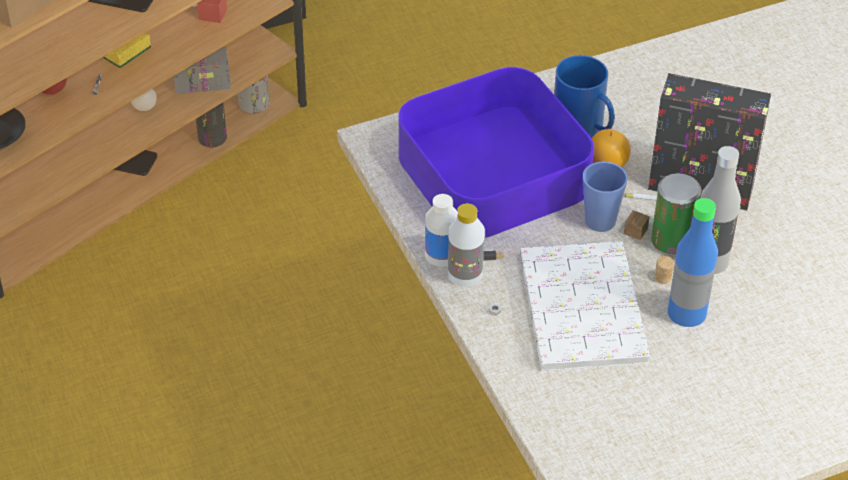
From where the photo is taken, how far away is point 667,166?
9.489ft

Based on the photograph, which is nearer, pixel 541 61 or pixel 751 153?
pixel 751 153

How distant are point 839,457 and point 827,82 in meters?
0.814

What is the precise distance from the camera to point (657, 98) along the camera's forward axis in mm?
3096

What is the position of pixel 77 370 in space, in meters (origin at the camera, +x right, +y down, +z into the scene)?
(-0.701, 0.264, 3.656)

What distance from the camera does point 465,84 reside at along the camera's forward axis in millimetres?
2993

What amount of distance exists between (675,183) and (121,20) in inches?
55.71

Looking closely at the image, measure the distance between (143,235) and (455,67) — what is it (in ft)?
2.903

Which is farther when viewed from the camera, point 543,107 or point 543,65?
point 543,65

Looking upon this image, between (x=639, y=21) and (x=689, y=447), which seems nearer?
(x=689, y=447)

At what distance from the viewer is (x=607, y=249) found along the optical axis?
111.21 inches

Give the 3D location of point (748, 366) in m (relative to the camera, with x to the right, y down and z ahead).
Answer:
(0.482, 0.188, 2.684)

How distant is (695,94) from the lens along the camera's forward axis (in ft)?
9.188

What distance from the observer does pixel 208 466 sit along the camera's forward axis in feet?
11.456

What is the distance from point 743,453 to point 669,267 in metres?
0.338

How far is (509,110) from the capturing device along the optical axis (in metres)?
3.068

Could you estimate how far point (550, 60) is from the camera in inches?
170.52
